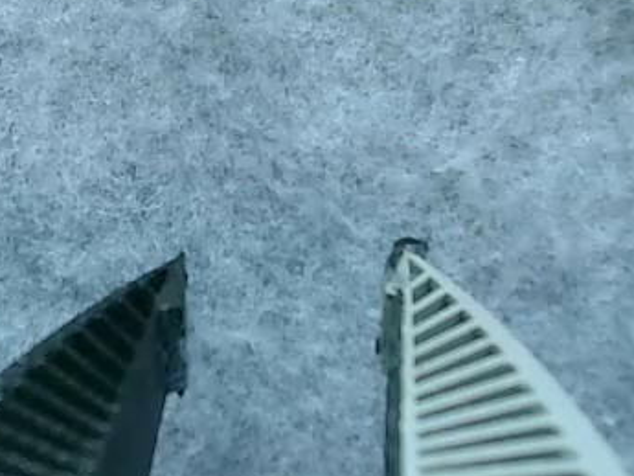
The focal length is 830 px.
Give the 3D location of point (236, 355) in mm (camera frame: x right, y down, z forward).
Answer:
(-13, 19, 133)

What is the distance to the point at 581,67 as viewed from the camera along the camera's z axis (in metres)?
0.142

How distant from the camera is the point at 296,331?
134mm

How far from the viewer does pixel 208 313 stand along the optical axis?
134 millimetres

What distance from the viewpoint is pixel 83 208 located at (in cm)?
13.5

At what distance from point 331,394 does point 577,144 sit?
0.185 ft

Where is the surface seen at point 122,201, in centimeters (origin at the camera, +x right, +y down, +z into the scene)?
(-3.2, -0.6, 13.6)

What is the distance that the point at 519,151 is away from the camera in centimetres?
13.9

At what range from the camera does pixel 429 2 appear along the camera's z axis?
143 millimetres

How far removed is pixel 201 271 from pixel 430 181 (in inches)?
1.58

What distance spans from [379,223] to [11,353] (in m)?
0.063

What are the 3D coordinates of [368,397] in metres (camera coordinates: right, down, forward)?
(0.008, 0.024, 0.133)

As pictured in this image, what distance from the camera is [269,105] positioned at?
139 millimetres

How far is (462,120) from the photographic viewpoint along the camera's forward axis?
0.140 metres

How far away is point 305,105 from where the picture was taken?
0.139 metres

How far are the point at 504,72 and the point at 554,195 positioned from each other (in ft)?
0.072

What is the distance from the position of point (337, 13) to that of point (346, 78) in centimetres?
1.2
